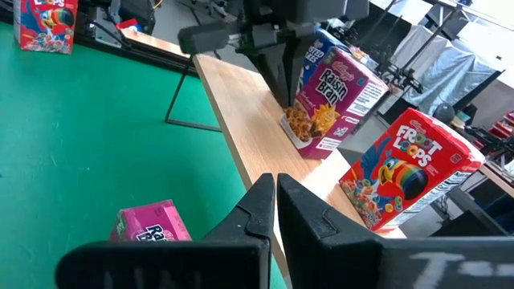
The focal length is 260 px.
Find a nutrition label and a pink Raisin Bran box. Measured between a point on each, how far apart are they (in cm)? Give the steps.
Nutrition label: at (372, 92), depth ≈ 28.7 cm
Pink Raisin Bran box: at (343, 91), depth ≈ 29.2 cm
Offset in the image plane ≈ 3.1 cm
Depth offset = 29.2 − 28.7 = 0.5 cm
Total distance = √(offset in the image plane² + depth offset²) = √(3.1² + 0.5²) = 3.1 cm
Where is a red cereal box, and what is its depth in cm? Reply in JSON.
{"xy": [422, 159], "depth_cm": 24.8}
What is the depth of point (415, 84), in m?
3.343
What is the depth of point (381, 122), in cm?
466.1
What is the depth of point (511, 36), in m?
3.578
